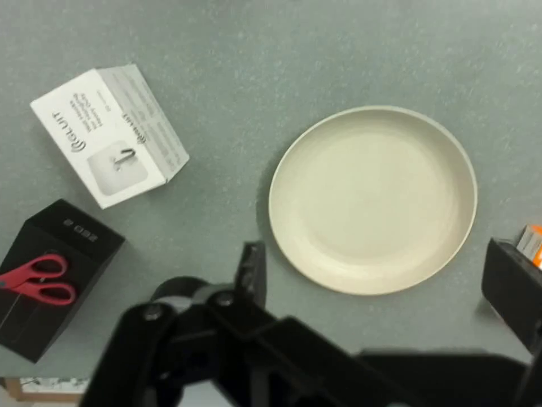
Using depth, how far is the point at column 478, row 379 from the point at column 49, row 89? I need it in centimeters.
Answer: 56.8 cm
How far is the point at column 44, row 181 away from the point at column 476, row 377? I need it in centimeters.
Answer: 60.0 cm
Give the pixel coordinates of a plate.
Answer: column 372, row 195
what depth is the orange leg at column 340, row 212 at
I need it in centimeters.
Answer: I'd need a view that shows the orange leg, and this one doesn't.
